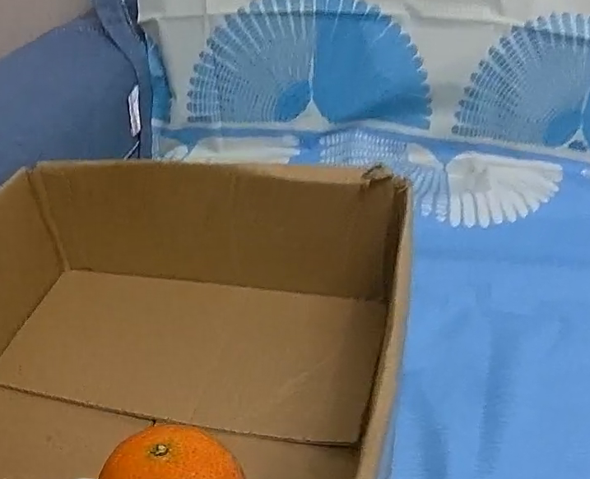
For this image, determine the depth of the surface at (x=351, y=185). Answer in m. Maybe 0.38 metres.
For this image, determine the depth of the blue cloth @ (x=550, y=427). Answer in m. Maybe 0.36 metres.
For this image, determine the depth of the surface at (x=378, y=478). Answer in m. Maybe 0.21 metres.
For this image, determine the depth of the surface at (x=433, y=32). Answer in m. Maybe 0.60 metres.
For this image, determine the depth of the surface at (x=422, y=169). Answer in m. Maybe 0.62 metres.
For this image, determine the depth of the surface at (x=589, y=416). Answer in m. Maybe 0.37 metres.
